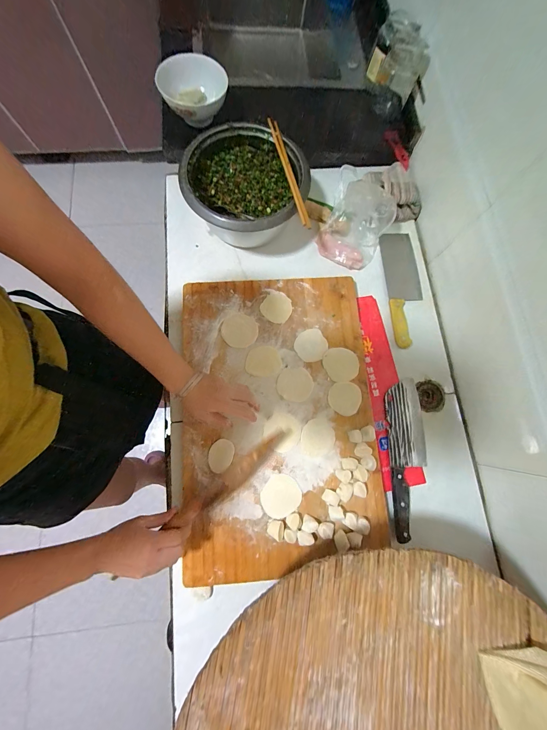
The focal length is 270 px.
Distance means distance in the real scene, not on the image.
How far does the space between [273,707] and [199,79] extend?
1.092m

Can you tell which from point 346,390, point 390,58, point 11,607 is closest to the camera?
point 11,607

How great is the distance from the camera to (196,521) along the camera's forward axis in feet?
1.584

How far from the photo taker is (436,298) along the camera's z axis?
0.619m

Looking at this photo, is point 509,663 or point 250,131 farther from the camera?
point 250,131

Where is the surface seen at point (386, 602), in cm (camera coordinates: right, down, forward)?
(14.4, 30.2, 34.2)

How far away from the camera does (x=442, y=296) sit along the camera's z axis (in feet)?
1.989

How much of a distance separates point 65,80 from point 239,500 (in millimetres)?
1780

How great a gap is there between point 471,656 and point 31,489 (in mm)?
670

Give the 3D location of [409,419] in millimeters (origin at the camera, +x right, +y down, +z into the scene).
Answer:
(281, 112, 556)

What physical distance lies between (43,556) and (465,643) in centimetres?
54.2

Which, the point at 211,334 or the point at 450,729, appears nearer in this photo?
the point at 450,729

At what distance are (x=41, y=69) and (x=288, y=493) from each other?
1863 millimetres

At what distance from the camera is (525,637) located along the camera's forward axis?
339 mm

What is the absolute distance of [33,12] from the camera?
38.85 inches

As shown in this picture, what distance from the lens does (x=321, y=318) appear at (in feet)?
1.883

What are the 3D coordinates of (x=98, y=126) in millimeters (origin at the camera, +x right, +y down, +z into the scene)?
(-823, -1122, 1268)

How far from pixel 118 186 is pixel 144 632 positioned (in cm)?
207.8

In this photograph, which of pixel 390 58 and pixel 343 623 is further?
pixel 390 58

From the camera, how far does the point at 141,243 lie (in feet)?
4.833

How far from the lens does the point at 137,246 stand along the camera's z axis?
146.8cm

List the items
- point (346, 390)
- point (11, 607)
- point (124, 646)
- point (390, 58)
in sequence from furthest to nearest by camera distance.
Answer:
point (124, 646) > point (390, 58) > point (346, 390) > point (11, 607)

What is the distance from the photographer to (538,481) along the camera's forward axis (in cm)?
47.4
